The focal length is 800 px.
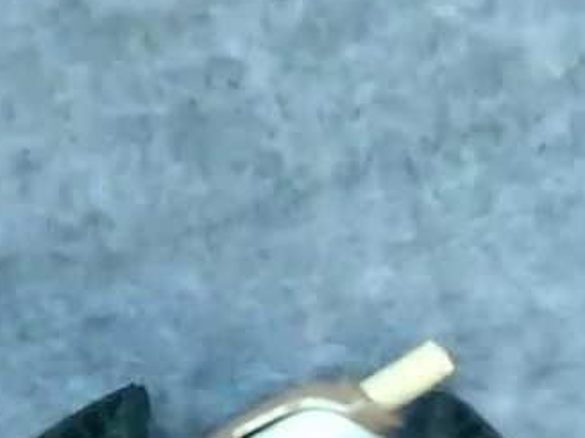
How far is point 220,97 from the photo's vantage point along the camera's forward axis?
104mm

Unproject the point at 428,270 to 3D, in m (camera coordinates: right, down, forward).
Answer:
(0.018, 0.007, 0.111)

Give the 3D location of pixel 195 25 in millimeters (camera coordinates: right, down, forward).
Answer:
(-12, -24, 101)

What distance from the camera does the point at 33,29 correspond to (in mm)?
101

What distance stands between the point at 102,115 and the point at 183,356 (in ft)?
0.118

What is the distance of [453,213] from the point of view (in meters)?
0.109

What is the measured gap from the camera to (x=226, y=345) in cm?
11.3

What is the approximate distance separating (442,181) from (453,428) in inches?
1.30

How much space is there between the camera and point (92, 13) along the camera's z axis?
0.330 ft

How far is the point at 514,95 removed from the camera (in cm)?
10.5

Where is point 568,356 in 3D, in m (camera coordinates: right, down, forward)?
(0.038, 0.019, 0.115)

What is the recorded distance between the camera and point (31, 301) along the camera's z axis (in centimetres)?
11.1

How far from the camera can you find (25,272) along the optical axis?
0.110 meters

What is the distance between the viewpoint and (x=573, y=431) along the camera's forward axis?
118mm

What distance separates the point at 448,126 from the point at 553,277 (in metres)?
0.025

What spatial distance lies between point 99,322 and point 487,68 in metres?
0.062

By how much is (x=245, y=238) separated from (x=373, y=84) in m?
0.026
